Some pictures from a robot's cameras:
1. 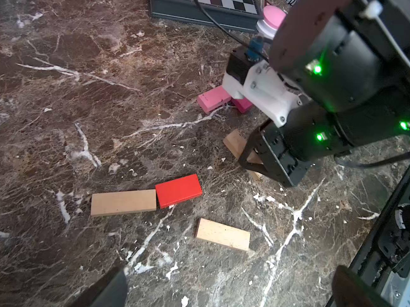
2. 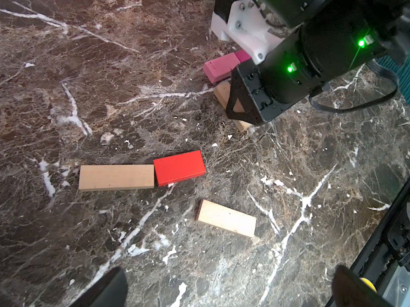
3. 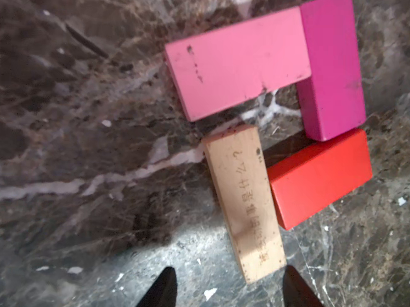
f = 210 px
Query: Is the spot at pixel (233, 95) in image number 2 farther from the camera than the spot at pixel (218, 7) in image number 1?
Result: no
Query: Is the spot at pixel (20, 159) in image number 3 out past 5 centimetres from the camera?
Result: yes
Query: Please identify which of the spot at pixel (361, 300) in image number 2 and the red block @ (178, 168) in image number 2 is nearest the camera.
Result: the spot at pixel (361, 300) in image number 2
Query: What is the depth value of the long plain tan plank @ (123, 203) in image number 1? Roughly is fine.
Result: around 28 centimetres
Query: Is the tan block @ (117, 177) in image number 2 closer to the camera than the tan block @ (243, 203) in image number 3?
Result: no
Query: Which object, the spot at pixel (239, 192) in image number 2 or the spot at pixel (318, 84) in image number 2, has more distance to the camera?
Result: the spot at pixel (239, 192) in image number 2
